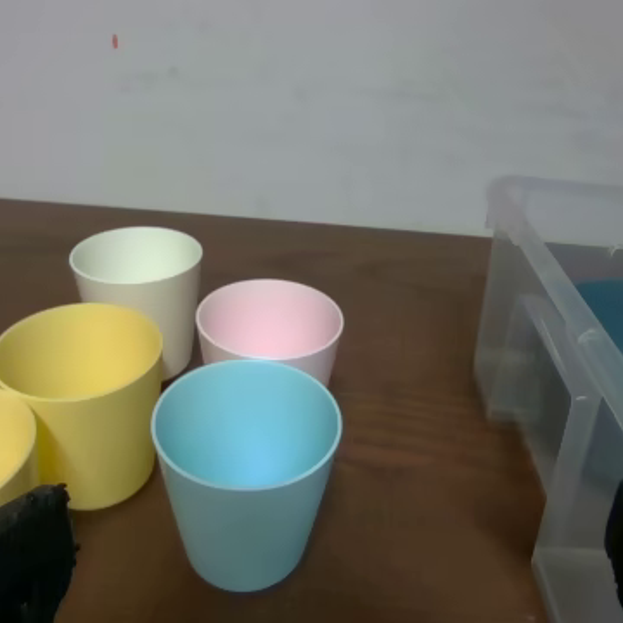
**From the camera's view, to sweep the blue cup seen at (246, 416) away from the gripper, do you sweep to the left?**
Yes.

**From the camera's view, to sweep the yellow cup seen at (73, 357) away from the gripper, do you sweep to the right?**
No.

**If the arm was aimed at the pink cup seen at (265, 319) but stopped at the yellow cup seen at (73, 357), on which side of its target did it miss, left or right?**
Left.

